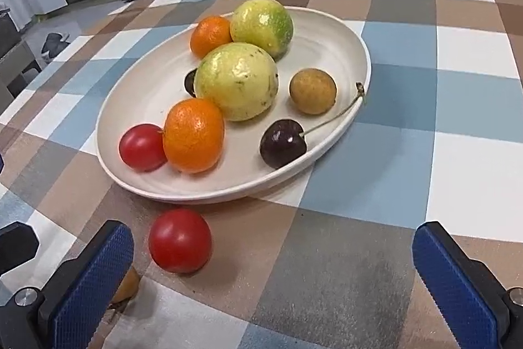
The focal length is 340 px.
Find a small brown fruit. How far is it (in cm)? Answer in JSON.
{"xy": [313, 90], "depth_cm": 19.6}
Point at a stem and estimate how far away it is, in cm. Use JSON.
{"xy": [360, 88], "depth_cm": 17.5}
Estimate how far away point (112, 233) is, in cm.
9.8
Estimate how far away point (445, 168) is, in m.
0.17
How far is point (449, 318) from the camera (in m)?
0.08
